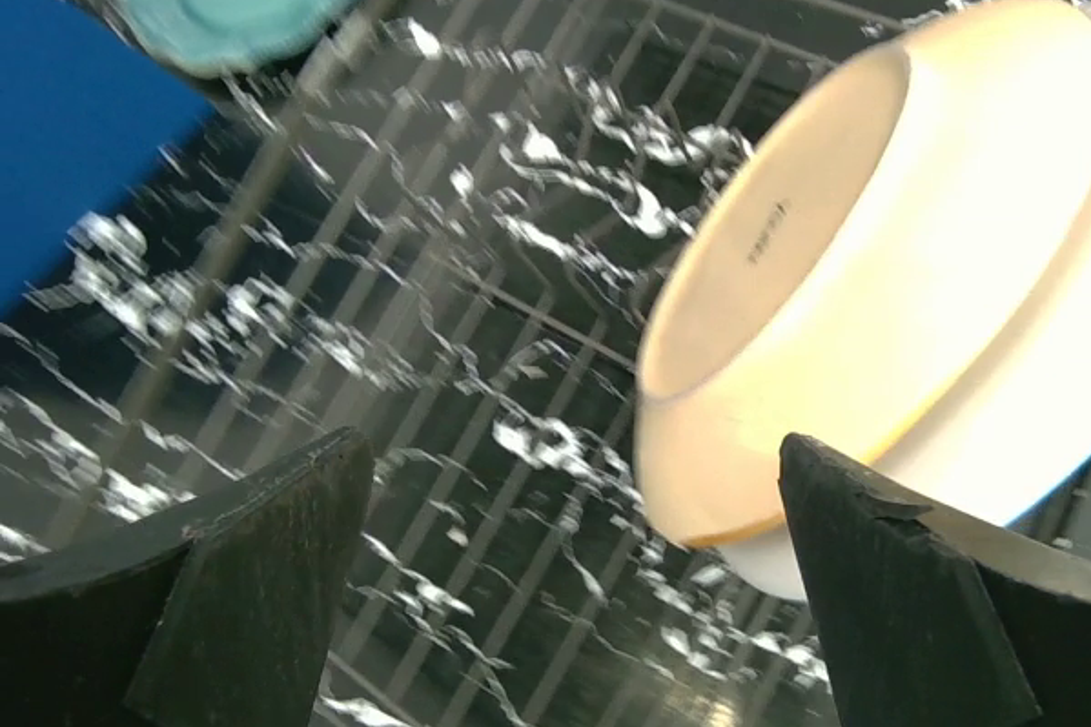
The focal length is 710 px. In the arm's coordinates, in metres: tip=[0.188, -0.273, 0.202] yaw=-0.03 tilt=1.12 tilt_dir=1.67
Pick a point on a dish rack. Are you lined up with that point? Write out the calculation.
Dish rack: at (496, 159)
Spot straight below the gripper: (646, 478)
Error right in the picture ≈ -0.100 m
Error up in the picture ≈ 0.182 m
Picture right, in the arm's axes = (cos(yaw), sin(yaw)) = (cos(-0.03), sin(-0.03)) = (1.000, -0.030)
Picture up, in the arm's axes = (-sin(yaw), cos(yaw)) = (0.030, 1.000)
Move = error right × picture right + error up × picture up = -0.100 × (1.000, -0.030) + 0.182 × (0.030, 1.000) = (-0.095, 0.185) m
Target = tip + move = (0.188, -0.273) + (-0.095, 0.185) = (0.093, -0.088) m
Distance to move = √((-0.095)² + 0.185²) = 0.208 m
Lined up (within 0.02 m)? 0.208 ≥ 0.02, so no
